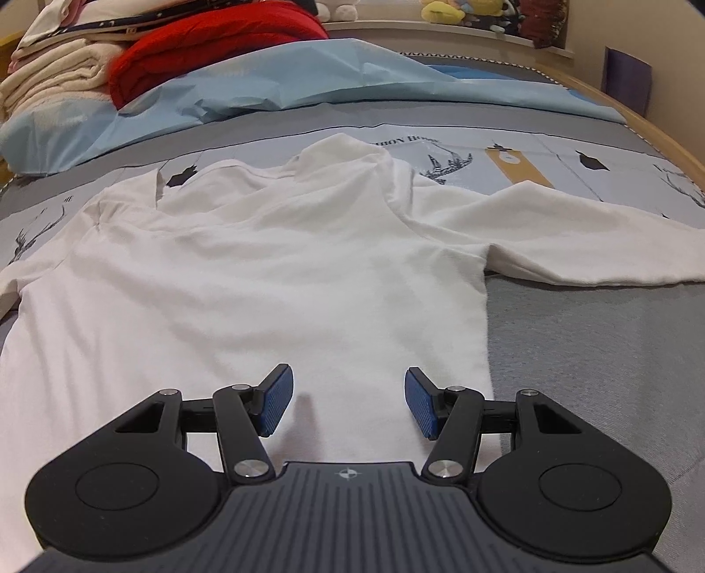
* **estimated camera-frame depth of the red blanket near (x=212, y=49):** 20.9 in
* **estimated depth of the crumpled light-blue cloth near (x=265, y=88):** 22.1 in
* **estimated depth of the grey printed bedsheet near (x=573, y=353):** 7.5 in
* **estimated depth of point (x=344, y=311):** 9.0 in
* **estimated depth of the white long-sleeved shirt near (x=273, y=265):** 10.4 in
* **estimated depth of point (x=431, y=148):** 15.5 in
